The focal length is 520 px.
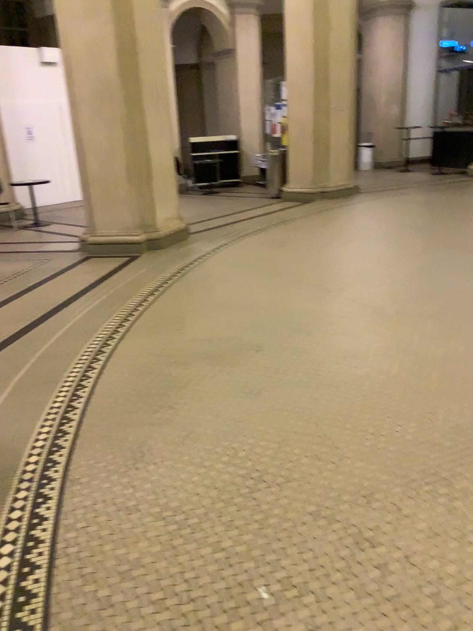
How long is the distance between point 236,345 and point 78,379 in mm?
1027

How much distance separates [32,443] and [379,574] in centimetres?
166

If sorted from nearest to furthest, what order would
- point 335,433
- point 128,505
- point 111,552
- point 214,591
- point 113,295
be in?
point 214,591
point 111,552
point 128,505
point 335,433
point 113,295

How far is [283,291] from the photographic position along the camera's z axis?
4539mm

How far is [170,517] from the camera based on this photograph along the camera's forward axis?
6.44 feet

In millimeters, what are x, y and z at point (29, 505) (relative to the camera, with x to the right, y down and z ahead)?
(-817, 781, 2076)

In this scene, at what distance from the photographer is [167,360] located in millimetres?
3328

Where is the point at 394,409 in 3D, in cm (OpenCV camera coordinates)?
(79, 50, 261)

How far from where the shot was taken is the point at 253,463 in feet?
7.41

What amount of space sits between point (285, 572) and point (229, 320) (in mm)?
2376

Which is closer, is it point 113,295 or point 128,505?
point 128,505

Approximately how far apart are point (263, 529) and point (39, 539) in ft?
2.67

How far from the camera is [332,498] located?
2.02 meters

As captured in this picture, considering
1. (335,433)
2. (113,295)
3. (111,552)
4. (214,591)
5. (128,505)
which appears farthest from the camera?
(113,295)

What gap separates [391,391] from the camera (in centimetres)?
278

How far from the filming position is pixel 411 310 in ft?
12.9

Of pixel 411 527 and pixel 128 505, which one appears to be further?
pixel 128 505

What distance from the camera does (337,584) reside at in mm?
1644

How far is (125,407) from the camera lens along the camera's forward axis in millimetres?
2789

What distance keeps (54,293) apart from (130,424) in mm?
2570

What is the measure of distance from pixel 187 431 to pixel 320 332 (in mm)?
1418

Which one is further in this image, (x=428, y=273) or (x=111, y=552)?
(x=428, y=273)

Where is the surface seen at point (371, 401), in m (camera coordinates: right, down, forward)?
(0.70, 0.48, 2.69)
